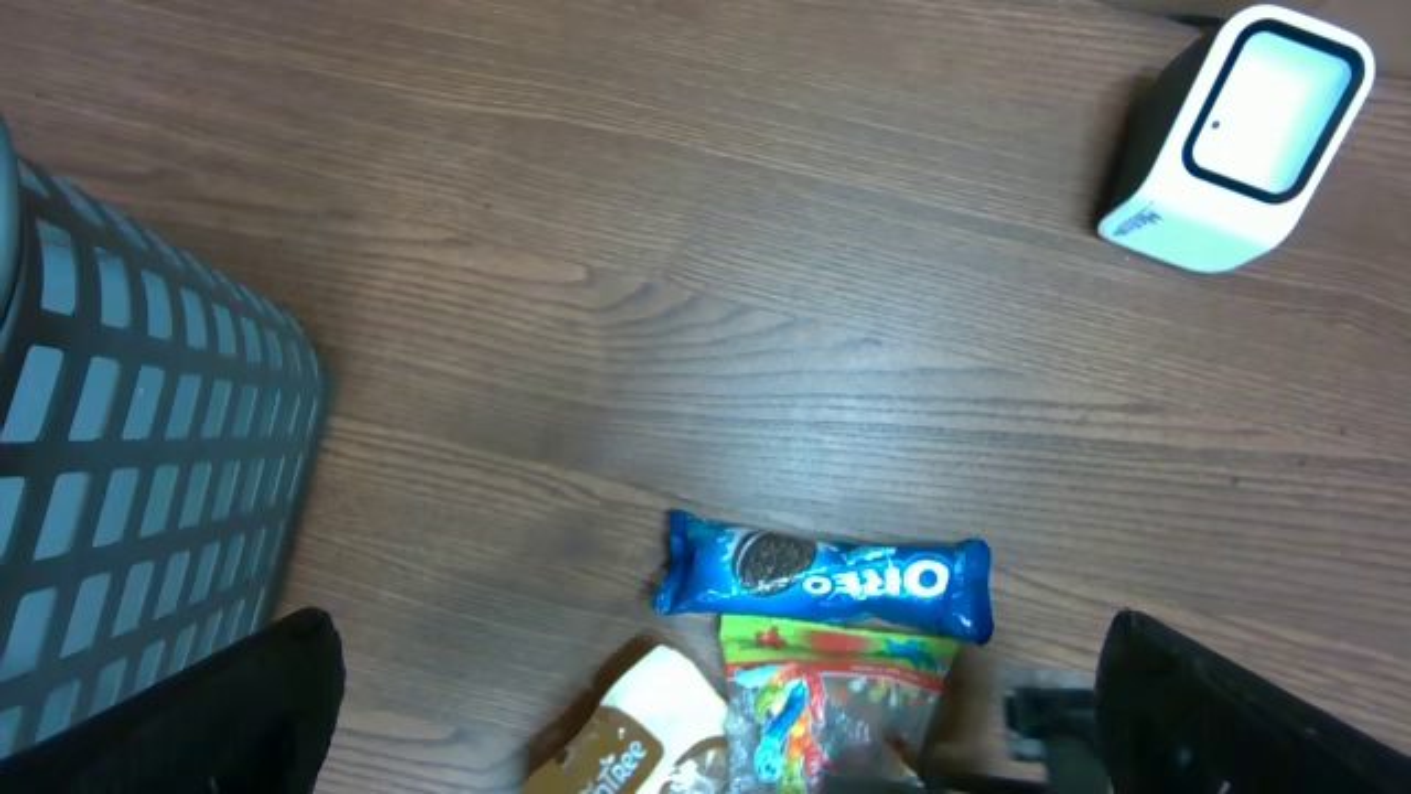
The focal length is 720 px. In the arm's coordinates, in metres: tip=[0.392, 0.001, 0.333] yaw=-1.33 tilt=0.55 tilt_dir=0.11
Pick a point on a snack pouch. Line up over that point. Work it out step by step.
Snack pouch: at (834, 687)
Spot straight below the gripper: (664, 502)
Gap right in the image ≈ 0.093 m
Gap up in the image ≈ -0.097 m
Image right, in the arm's axes = (cos(yaw), sin(yaw)) = (cos(-1.33), sin(-1.33)) = (0.238, -0.971)
Image up, in the arm's axes = (-sin(yaw), cos(yaw)) = (0.971, 0.238)
Move = gap right * image right + gap up * image up = 0.093 * (0.238, -0.971) + (-0.097) * (0.971, 0.238) = (-0.072, -0.113) m
Target = tip + move = (0.392, 0.001) + (-0.072, -0.113) = (0.320, -0.112) m
Distance to move = sqrt((-0.072)^2 + (-0.113)^2) = 0.134 m
Already lined up (within 0.02 m)? 0.134 >= 0.02, so no
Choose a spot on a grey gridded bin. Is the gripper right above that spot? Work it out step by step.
Grey gridded bin: at (164, 382)
Spot straight below the gripper: (664, 502)
Gap right in the image ≈ -0.174 m
Gap up in the image ≈ 0.050 m
Image right, in the arm's axes = (cos(yaw), sin(yaw)) = (cos(-1.33), sin(-1.33)) = (0.238, -0.971)
Image up, in the arm's axes = (-sin(yaw), cos(yaw)) = (0.971, 0.238)
Move = gap right * image right + gap up * image up = -0.174 * (0.238, -0.971) + 0.050 * (0.971, 0.238) = (0.007, 0.181) m
Target = tip + move = (0.392, 0.001) + (0.007, 0.181) = (0.399, 0.182) m
Distance to move = sqrt(0.007^2 + 0.181^2) = 0.181 m
Lined up (within 0.02 m)? 0.181 >= 0.02, so no
